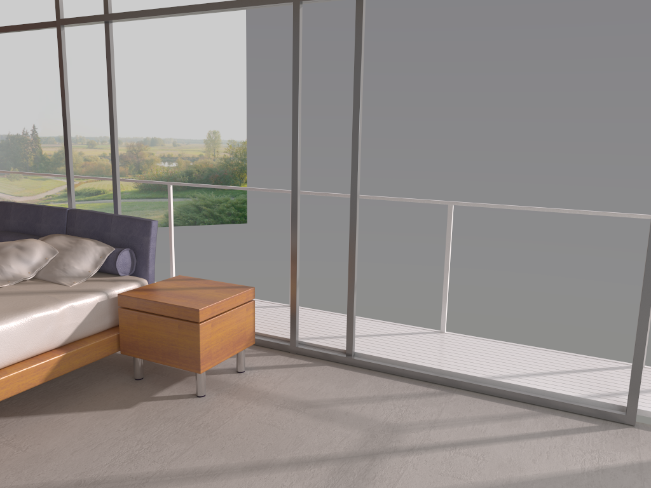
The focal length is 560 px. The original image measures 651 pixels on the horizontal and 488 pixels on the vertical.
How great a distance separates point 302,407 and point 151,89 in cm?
2176

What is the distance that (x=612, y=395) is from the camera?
10.8 feet

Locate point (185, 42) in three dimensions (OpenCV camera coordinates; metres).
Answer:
(-5.65, -8.18, 22.84)

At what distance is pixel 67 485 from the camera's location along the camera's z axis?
2.48 metres

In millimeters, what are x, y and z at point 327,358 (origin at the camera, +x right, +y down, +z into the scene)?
(15, 791, 3909)

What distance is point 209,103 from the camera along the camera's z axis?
23.6m

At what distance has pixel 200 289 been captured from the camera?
3572 mm

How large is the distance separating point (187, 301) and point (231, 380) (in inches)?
24.7

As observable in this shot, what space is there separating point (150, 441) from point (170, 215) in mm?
2873

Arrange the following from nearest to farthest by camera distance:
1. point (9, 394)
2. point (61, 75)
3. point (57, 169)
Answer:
point (9, 394), point (61, 75), point (57, 169)

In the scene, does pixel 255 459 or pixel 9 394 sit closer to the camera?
pixel 255 459

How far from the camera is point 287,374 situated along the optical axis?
3.68 meters

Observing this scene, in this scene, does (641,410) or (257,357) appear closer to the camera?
(641,410)

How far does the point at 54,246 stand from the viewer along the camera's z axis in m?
3.89

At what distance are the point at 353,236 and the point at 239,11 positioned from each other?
22.3m

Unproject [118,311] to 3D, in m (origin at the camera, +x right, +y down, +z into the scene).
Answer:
(-1.27, 0.41, 3.45)

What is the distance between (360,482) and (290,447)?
17.3 inches

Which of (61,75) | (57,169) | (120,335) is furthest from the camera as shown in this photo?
(57,169)

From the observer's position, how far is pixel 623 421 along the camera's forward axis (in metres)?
3.11

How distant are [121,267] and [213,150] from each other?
2092 centimetres

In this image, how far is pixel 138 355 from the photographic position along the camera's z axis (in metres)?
3.44

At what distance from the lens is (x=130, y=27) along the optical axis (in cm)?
2191

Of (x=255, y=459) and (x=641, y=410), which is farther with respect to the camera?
(x=641, y=410)
